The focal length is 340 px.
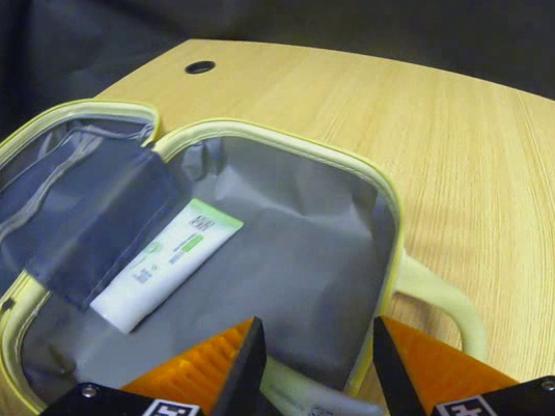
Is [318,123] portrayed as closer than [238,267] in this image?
No

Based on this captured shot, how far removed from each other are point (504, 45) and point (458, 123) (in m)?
0.210

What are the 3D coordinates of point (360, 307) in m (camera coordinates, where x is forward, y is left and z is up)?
(0.218, -0.055, -0.077)

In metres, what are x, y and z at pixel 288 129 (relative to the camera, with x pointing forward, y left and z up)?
(0.393, -0.013, 0.106)

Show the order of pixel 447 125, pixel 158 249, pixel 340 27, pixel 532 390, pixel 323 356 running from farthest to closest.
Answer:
pixel 340 27 > pixel 447 125 > pixel 158 249 > pixel 323 356 > pixel 532 390

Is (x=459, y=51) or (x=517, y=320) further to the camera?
(x=459, y=51)

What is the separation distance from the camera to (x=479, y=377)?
85mm

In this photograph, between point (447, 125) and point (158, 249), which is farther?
point (447, 125)

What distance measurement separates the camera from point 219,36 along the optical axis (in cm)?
61.4

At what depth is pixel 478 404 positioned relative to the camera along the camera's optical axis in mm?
65

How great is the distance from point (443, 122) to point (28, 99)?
35.87 inches

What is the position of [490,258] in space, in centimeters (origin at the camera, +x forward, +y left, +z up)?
(25.2, -18.3, -5.1)

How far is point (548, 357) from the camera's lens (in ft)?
0.595

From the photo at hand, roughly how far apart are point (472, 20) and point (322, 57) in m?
0.264

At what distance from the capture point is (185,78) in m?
0.518

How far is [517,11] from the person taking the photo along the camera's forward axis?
1.082 ft

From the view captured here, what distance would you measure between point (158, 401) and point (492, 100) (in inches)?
21.80

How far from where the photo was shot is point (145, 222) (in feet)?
0.806

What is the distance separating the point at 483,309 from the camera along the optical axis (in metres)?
0.222

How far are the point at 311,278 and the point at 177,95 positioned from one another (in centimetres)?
38.8

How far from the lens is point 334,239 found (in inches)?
10.22

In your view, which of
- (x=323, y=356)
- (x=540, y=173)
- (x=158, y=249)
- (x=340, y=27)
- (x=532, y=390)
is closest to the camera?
(x=532, y=390)

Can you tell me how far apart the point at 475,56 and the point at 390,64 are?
14.8cm
